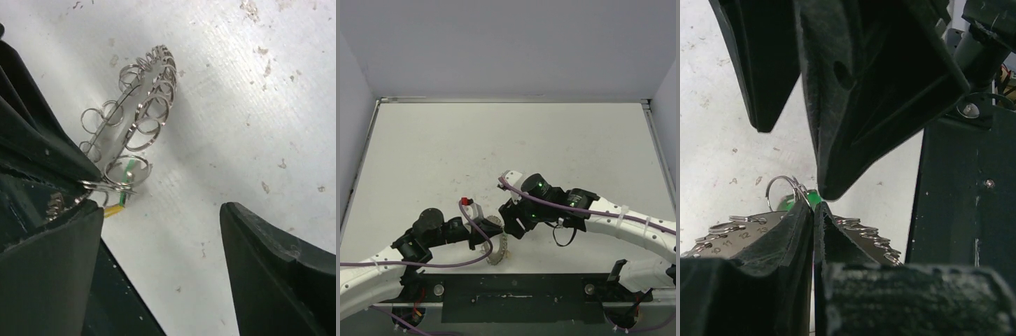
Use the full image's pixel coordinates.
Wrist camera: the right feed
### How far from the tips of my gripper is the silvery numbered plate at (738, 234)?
0.045 m

